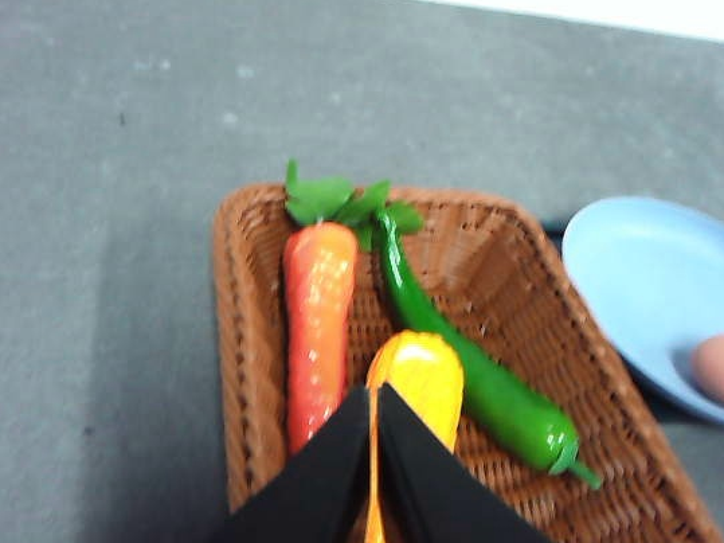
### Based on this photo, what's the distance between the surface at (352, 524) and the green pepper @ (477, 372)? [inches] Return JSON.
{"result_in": 9.4}

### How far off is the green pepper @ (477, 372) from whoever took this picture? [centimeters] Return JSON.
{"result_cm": 32.0}

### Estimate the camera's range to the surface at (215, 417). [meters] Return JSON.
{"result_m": 0.314}

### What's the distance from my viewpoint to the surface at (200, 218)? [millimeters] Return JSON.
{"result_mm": 407}

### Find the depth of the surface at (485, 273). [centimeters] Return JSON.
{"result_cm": 39.0}

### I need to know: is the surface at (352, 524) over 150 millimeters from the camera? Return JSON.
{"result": false}

